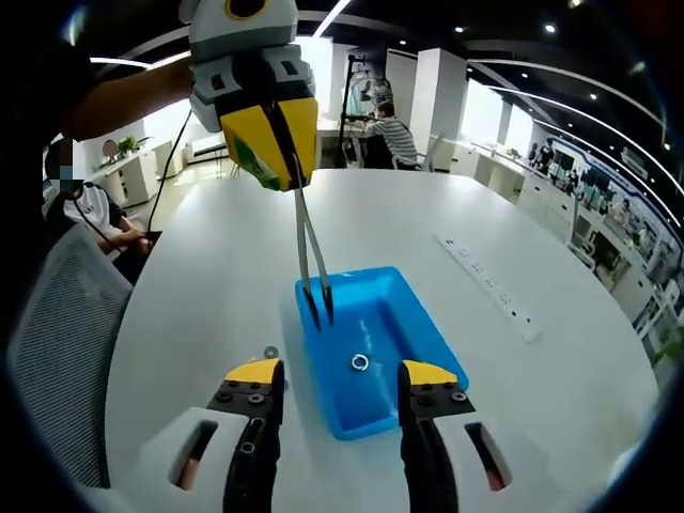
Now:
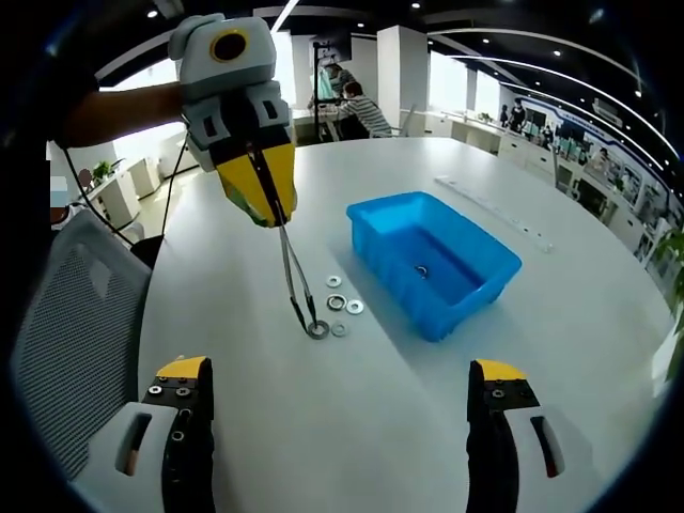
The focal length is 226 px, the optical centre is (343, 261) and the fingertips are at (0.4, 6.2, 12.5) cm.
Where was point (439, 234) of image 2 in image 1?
[400, 317]
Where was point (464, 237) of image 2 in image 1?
[419, 334]
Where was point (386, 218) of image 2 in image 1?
[347, 292]
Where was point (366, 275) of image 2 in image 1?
[302, 349]
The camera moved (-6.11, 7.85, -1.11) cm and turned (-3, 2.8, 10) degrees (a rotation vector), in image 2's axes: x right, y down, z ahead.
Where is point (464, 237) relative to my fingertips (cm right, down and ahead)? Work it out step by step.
Same point in image 1: (419, 334)
Lens distortion: too large to triangulate
Depth by eye ≈ 23.8 cm
Right of the camera ≈ 14.2 cm
Down from the camera ≈ -2.8 cm
Offset = (right, down, depth) − fingertips = (14.2, -2.8, 23.8) − (0.4, 6.2, 12.5) = (13.8, -9.0, 11.3) cm
If I closed now, would that point be between the fingertips? no
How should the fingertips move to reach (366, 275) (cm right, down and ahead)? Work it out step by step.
Same point in image 1: (302, 349)
Lens distortion: too large to triangulate
Depth by eye ≈ 24.1 cm
Right of the camera = (x − centre x) × depth / focal length = (366 − 343) × 24.1 / 226 = 2.5 cm
Down from the camera = (y − centre y) × depth / focal length = (275 − 261) × 24.1 / 226 = 1.5 cm
Offset = (right, down, depth) − fingertips = (2.5, 1.5, 24.1) − (0.4, 6.2, 12.5) = (2.1, -4.7, 11.6) cm
If I closed now, would that point be between the fingertips? no
